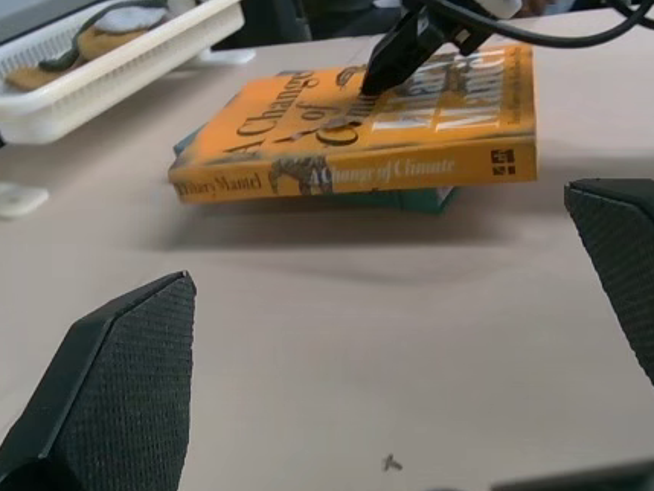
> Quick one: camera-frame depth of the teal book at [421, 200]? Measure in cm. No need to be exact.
37 cm
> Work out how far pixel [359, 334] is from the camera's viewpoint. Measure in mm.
288 mm
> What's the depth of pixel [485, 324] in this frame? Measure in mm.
290 mm
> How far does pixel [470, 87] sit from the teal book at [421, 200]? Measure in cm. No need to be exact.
8 cm
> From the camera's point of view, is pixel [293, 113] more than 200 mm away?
yes
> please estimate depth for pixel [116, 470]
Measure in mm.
73 mm
